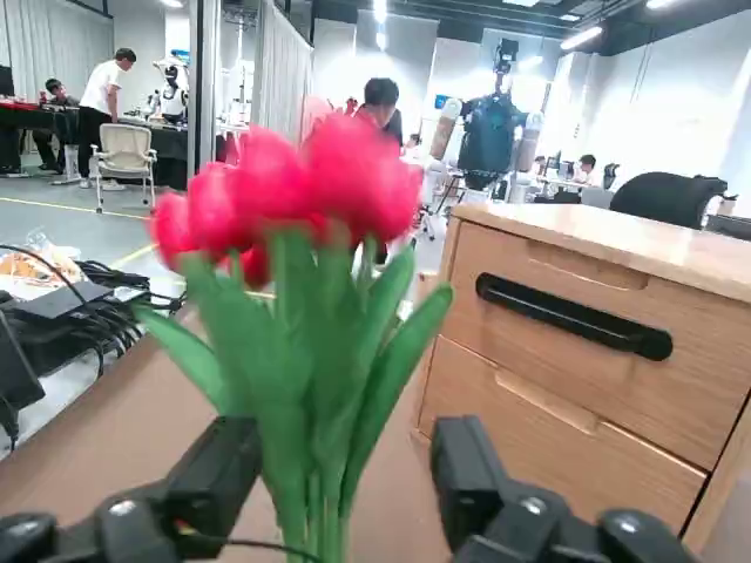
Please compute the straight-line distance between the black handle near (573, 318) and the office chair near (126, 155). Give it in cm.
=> 526.0cm
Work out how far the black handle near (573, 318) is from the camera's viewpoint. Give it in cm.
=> 43.5cm
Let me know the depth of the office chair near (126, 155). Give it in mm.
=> 4662mm
